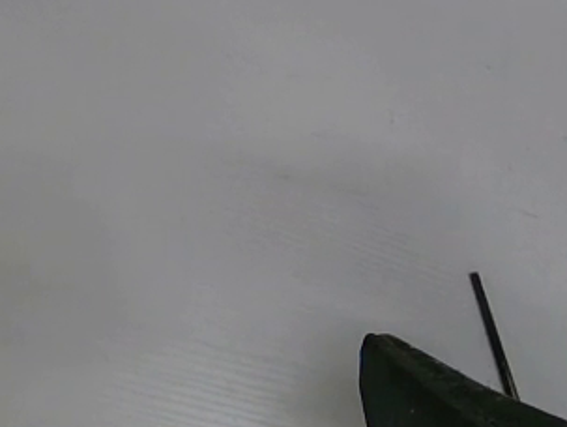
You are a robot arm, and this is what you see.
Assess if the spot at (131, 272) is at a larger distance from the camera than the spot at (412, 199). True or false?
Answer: False.
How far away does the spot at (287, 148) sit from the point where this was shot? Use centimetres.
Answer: 40.6 cm.
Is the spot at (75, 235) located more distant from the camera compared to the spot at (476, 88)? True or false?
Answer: False.
